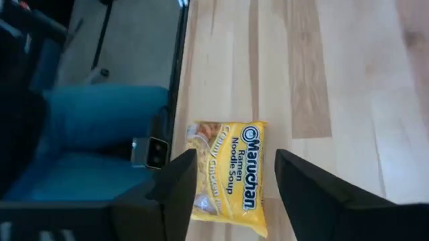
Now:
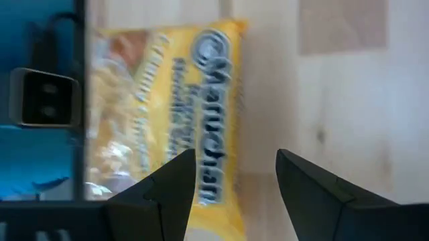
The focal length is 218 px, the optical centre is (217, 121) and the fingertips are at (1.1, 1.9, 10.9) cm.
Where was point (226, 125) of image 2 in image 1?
[258, 169]
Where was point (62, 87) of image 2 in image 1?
[163, 147]
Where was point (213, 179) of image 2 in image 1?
[251, 196]
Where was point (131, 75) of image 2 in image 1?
[209, 144]
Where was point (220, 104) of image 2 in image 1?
[255, 160]
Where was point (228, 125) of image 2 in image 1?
[259, 170]
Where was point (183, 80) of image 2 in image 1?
[237, 148]
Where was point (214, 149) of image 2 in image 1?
[252, 181]
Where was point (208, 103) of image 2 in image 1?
[249, 159]
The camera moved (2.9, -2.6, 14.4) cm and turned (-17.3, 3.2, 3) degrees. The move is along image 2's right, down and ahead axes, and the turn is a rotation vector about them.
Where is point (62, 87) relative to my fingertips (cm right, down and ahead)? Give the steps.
In image 1: (163, 147)
Lens distortion: small
Without the rotation = (163, 147) rotated by (17.3, -3.2, -3) degrees = (149, 84)
Shift in x = 149 − 62 = 87 px
Pixels from centre = 149 − 217 = -68 px
Depth = (focal length × move right − pixels from centre × move ahead) / shift = (218 × 2.9 − (-68) × 14.4) / 87 = (632.2 − (-979.2)) / 87 = 1611.4 / 87 = 18.5 cm
Right of the camera ≈ -13.4 cm
Down from the camera ≈ -3.0 cm
Offset = (right, down, depth) − fingertips = (-13.4, -3.0, 18.5) − (1.1, 1.9, 10.9) = (-14.5, -4.9, 7.6) cm
Would the fingertips close on that exact spot? no
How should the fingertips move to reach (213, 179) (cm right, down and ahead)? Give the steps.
In image 1: (251, 196)
Lens distortion: small
Without the rotation = (251, 196) rotated by (17.3, -3.2, -3) degrees = (239, 126)
Shift in y = 126 − 179 = -53 px
Pixels from centre = 126 − 121 = 5 px
Depth = (focal length × move down − pixels from centre × move ahead) / shift = (218 × (-2.6) − 5 × 14.4) / (-53) = (-566.8 − 72) / (-53) = -638.8 / (-53) = 12.1 cm
Right of the camera = (x − centre x) × depth / focal length = (213 − 217) × 12.1 / 218 = -0.2 cm
Down from the camera = (y − centre y) × depth / focal length = (179 − 121) × 12.1 / 218 = 3.2 cm
Offset = (right, down, depth) − fingertips = (-0.2, 3.2, 12.1) − (1.1, 1.9, 10.9) = (-1.3, 1.3, 1.2) cm
Would the fingertips close on that exact spot? maybe
